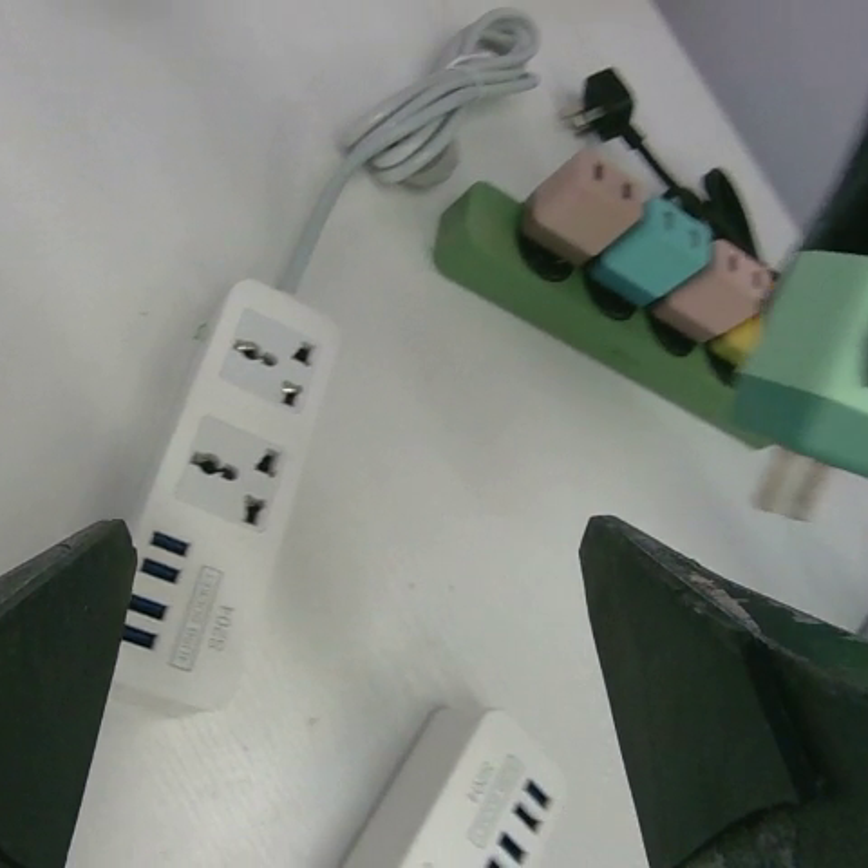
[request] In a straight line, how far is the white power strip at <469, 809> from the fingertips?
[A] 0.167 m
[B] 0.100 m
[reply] A
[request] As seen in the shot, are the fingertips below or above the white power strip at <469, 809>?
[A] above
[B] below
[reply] A
